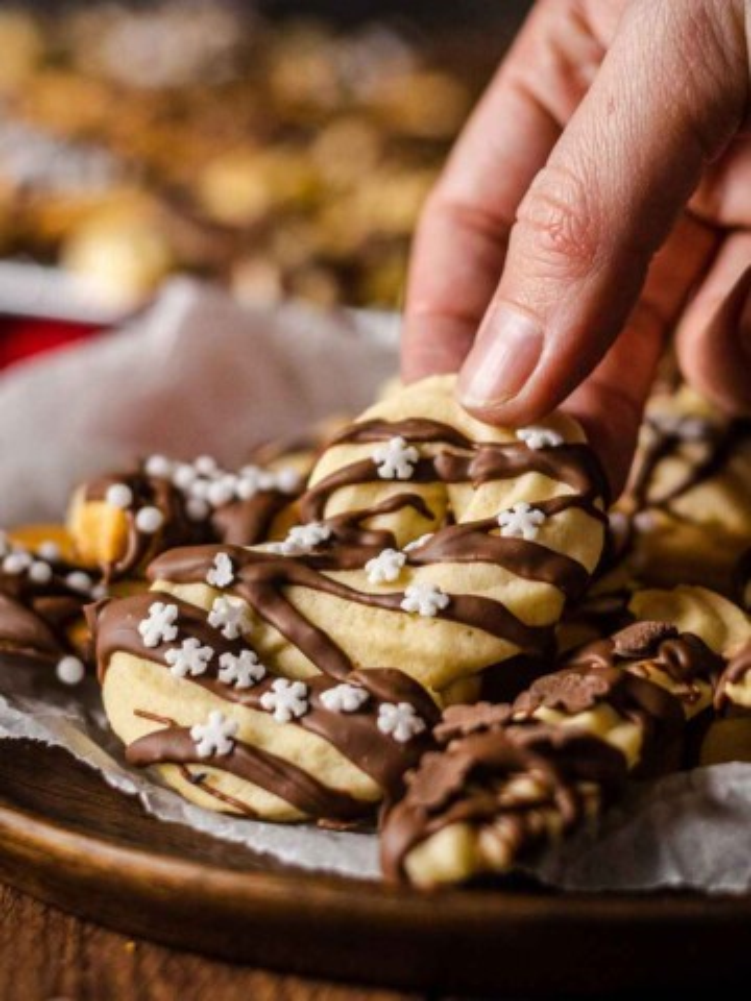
Which is closer to the camera if you compare pixel (701,728) and pixel (714,353)? Use a full sentence.
In this photo, of pixel (701,728) and pixel (714,353), the one closer to the camera is pixel (701,728).
Estimate the distance between the camera and pixel (336,455). Use a full sentence.
The camera is separated from pixel (336,455) by 0.309 metres.
distance camera the cookie at (355,612)
Use a full sentence.
The camera is separated from the cookie at (355,612) by 0.285 metres.
Estimate the camera's range to the sprinkle at (301,539). Use a full sentence.
Seen from the camera, the sprinkle at (301,539) lies at a depth of 0.295 metres.
I'd like the distance from the camera to pixel (199,835). Use a full sentence.
The distance between the lens and pixel (199,835) is 0.276 metres.
